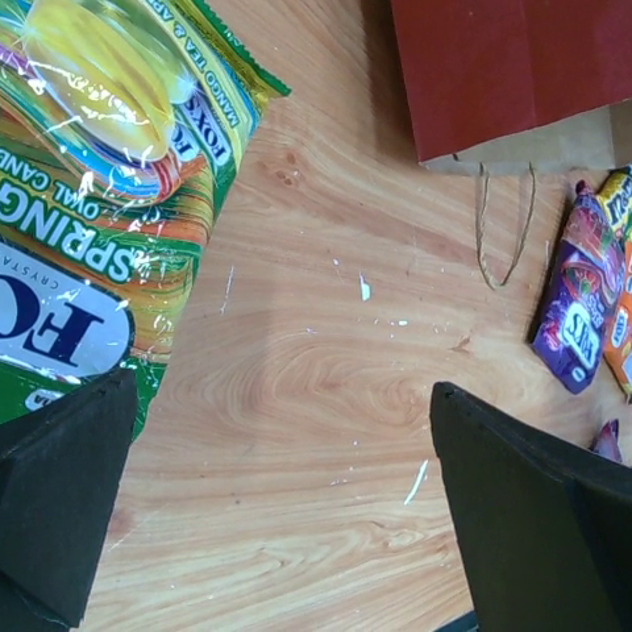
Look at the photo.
Adding atmospheric haze in post, where far objects fade toward gray, which of the green packet at pixel (52, 145) or the purple packet at pixel (586, 279) would keep more of its original color?
A. the green packet B. the purple packet
Answer:
A.
Suppose a pointer is wrongly resting on the purple packet at pixel (586, 279) instead of the green packet at pixel (52, 145). To fix it, should it slide left or right in the picture?
A. left B. right
Answer:
A.
If the items were listed from top to bottom as they appear in the image, would the purple packet at pixel (586, 279) come before the green packet at pixel (52, 145)?
A. yes B. no
Answer:
B.
If the image gets a direction arrow showing which way the green packet at pixel (52, 145) must move to reach the gripper, does it point right or left?
A. right B. left
Answer:
A.
